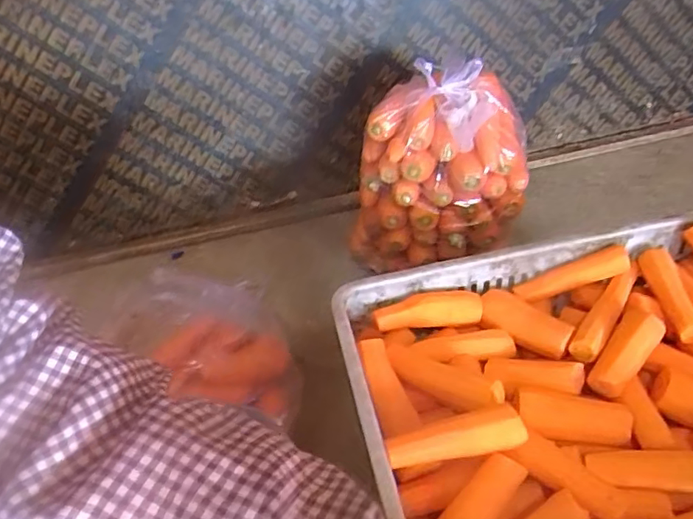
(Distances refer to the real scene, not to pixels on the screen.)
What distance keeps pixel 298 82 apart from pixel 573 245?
1.966ft

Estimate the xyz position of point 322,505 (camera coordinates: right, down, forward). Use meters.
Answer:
(-0.009, 0.092, 0.217)

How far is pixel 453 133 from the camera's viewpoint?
79.0 centimetres

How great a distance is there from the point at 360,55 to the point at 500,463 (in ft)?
2.541

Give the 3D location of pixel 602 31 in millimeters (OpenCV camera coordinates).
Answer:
(465, -414, 1052)

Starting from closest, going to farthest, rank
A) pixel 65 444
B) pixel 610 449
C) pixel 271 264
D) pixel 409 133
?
pixel 65 444, pixel 610 449, pixel 409 133, pixel 271 264

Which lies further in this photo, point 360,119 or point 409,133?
point 360,119

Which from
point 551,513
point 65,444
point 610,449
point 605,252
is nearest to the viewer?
point 65,444

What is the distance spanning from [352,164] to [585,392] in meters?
0.669

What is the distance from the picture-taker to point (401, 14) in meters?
1.005

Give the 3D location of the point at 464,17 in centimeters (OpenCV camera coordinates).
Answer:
(20.8, -42.7, 102.0)

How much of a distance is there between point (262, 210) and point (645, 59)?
782 millimetres

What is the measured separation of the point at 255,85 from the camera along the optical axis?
103.3 centimetres

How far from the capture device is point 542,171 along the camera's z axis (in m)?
1.136

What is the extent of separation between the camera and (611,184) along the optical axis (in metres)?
1.106

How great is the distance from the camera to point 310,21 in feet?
3.305

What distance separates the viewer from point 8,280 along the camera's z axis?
0.862 ft

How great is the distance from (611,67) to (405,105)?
1.826 feet

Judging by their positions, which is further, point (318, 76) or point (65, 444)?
point (318, 76)

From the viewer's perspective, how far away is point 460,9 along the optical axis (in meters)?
1.014

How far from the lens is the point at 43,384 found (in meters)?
0.243

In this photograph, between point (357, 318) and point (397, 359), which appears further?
point (357, 318)

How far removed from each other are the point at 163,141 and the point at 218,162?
10.5 cm
